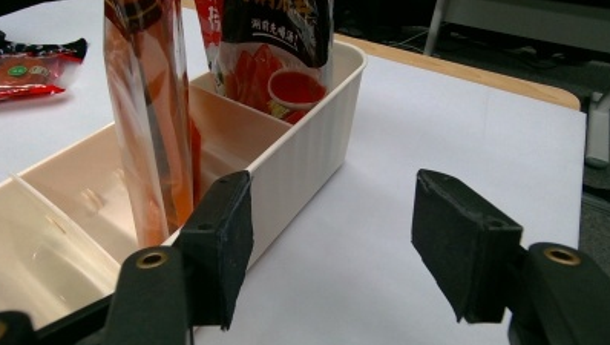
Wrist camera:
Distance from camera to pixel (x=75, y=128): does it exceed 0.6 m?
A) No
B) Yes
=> A) No
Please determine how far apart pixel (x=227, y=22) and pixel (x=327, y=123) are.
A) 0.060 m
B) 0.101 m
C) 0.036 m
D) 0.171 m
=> B) 0.101 m
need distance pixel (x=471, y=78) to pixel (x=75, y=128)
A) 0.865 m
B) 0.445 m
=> B) 0.445 m
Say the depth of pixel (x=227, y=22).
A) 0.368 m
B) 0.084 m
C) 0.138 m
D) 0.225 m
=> D) 0.225 m
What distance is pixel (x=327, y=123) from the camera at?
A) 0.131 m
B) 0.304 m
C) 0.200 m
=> C) 0.200 m
